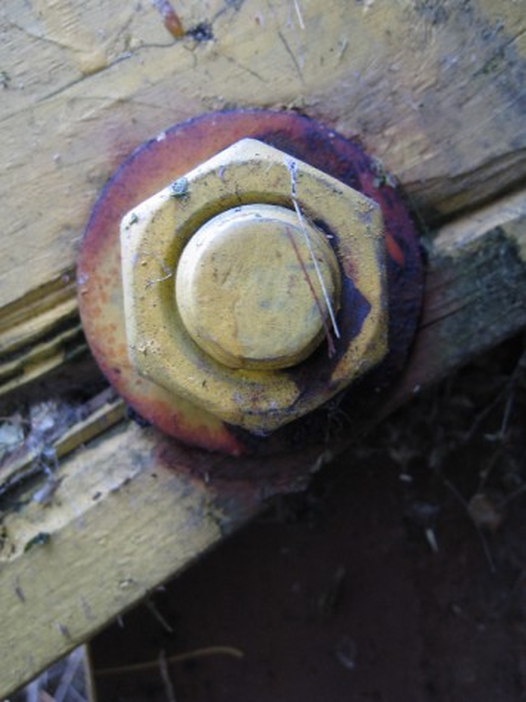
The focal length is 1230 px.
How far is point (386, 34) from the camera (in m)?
0.154
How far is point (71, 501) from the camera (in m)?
0.157
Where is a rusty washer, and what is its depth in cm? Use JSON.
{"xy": [250, 280], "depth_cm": 13.5}
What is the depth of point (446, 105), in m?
0.156
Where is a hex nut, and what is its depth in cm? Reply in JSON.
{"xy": [340, 275], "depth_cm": 14.3}
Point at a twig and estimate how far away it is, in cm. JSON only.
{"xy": [309, 243], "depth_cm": 13.6}
